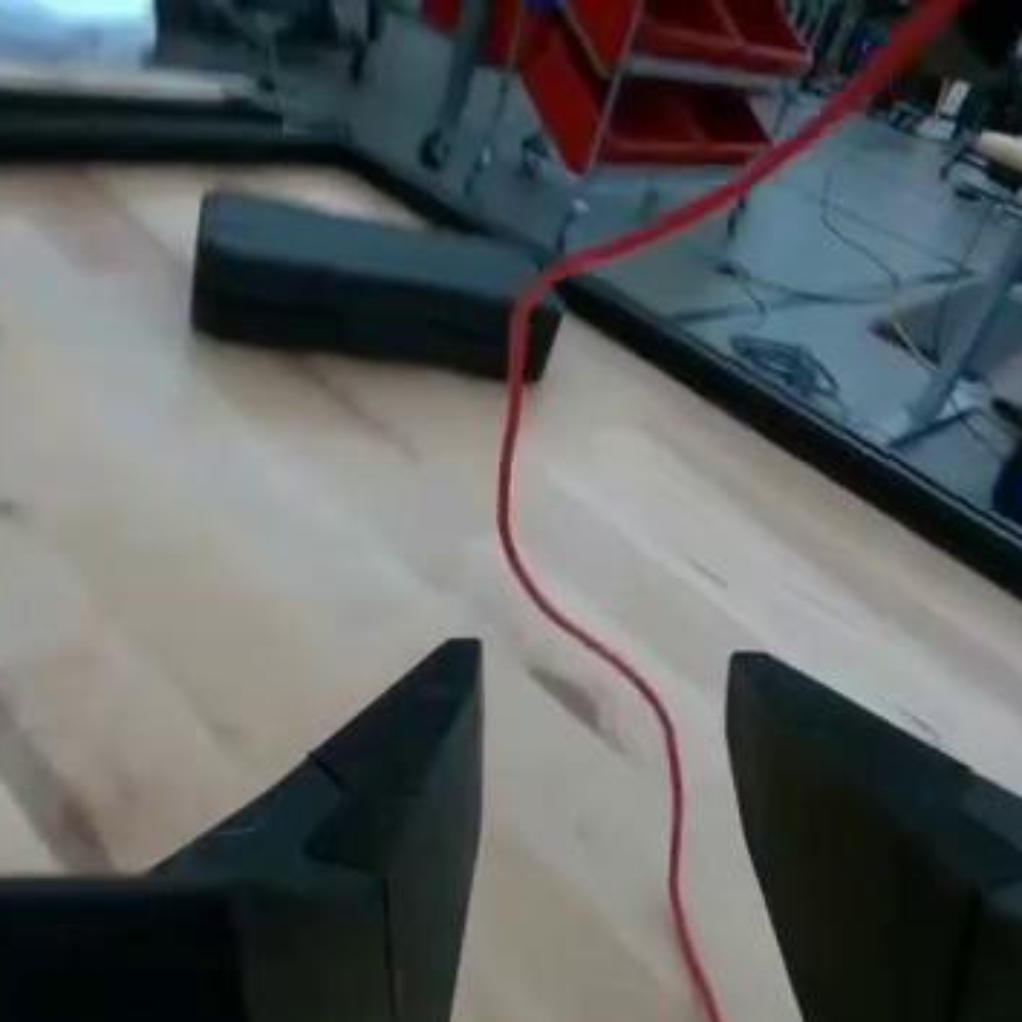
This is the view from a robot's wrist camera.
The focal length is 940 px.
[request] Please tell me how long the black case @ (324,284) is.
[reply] 5.1 in
